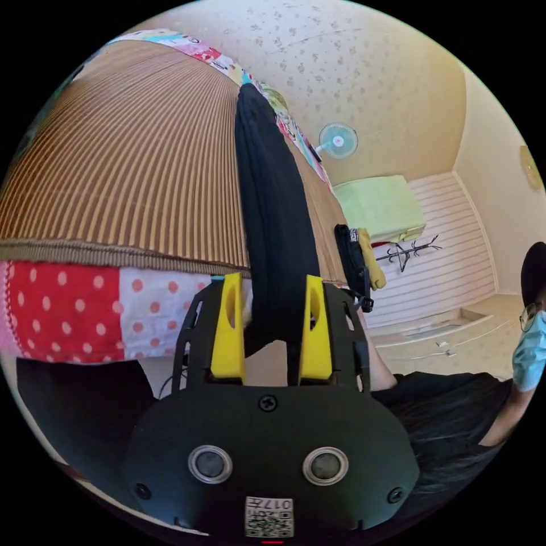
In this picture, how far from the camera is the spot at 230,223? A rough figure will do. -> Approximately 10 inches
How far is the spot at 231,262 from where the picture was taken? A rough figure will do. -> Approximately 10 inches
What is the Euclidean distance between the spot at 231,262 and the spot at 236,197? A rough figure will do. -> Approximately 6 inches
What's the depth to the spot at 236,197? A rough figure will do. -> Approximately 12 inches
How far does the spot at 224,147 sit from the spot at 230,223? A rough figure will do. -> Approximately 9 inches
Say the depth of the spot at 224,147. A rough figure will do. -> Approximately 12 inches
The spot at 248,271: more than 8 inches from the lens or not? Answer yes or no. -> Yes
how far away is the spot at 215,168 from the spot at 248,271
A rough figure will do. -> Approximately 9 inches
